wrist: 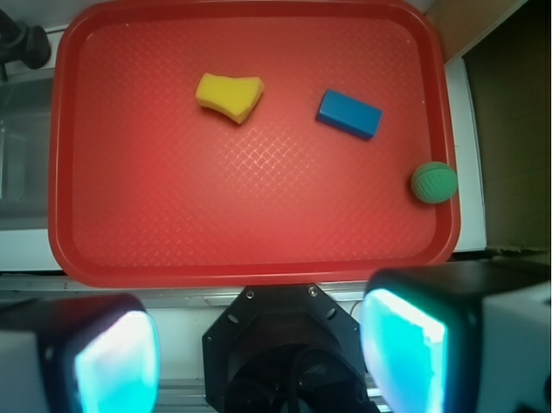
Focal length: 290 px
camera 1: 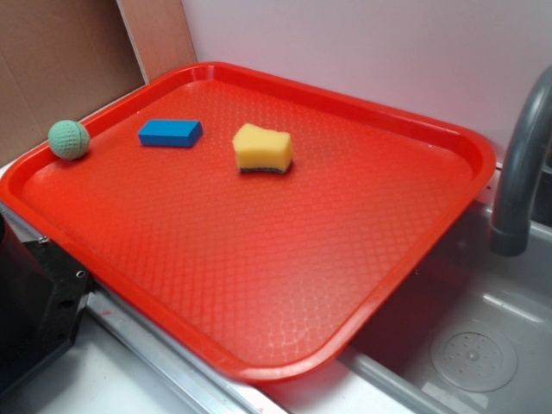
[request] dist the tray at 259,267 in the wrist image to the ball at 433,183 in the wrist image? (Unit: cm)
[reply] It comes to 18.4 centimetres.
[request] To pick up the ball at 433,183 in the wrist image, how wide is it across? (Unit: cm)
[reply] I'd say 4.1 centimetres.
